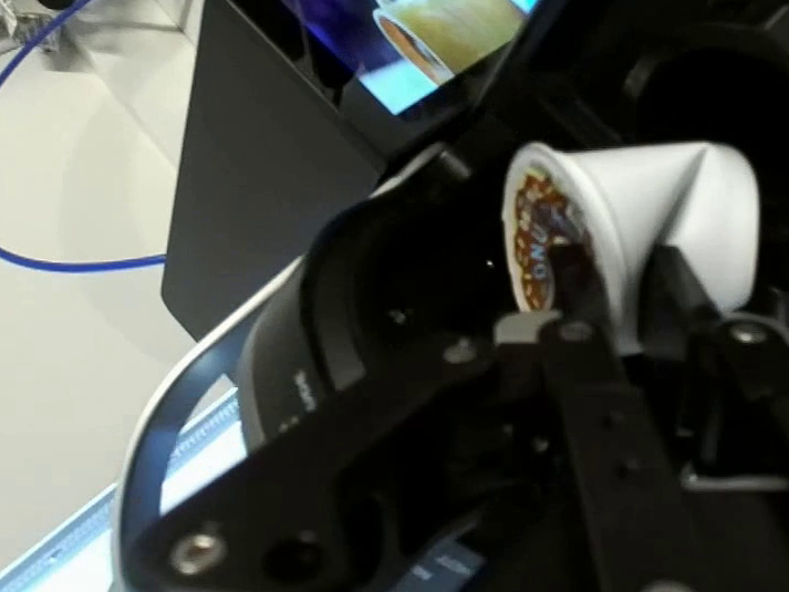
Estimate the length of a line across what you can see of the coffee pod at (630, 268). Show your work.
Actual size ≈ 4.3 cm
Edge pixels: (629, 149), (631, 353)
Size in pixels = √((631 − 629)² + (353 − 149)²) = 204 px
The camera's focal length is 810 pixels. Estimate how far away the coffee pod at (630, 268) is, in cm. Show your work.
Distance from the camera = focal length × actual size / size in pixels = 810 × 4.3 / 204 = 17.1 cm
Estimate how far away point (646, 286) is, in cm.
16.1
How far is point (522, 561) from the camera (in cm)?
8.5
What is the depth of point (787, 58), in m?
0.175
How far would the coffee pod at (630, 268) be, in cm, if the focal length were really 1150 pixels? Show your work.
Distance from the camera = focal length × actual size / size in pixels = 1150 × 4.3 / 204 = 24.2 cm
